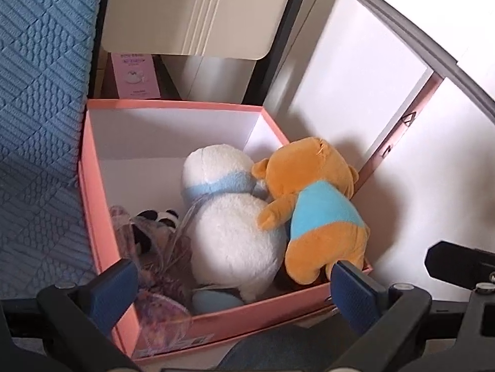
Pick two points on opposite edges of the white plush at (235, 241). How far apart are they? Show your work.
Actual size ≈ 12.3 cm
Edges: (218, 285), (254, 196)
Apparent size = √((254 - 218)² + (285 - 196)²) = 96 px
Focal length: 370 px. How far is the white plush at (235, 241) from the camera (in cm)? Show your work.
Depth = focal length × actual size / apparent size = 370 × 12.3 / 96 = 47.4 cm
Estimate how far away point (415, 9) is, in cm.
54.7
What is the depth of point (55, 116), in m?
0.473
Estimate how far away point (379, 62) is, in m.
0.607
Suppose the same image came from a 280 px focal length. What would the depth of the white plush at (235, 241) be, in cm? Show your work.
Depth = focal length × actual size / apparent size = 280 × 12.3 / 96 = 35.9 cm
